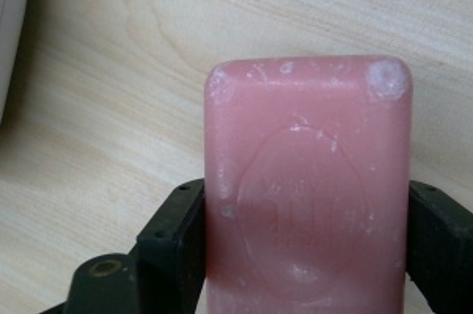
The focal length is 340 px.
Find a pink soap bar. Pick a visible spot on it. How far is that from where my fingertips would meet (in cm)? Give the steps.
Where the fingertips would meet: at (299, 201), depth ≈ 11.2 cm
Pink soap bar: at (307, 115), depth ≈ 7.9 cm
Forward = object depth - fingertip depth = 7.9 - 11.2 = -3.3 cm
Right of the fingertips ≈ -0.1 cm
Down from the fingertips ≈ -2.2 cm
Straight-line distance = √(forward² + right² + down²) = √((-3.3)² + (-0.1)² + (-2.2)²) = 4.0 cm
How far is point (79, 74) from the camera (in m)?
0.151
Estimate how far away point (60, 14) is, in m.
0.150
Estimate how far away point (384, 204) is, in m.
0.079
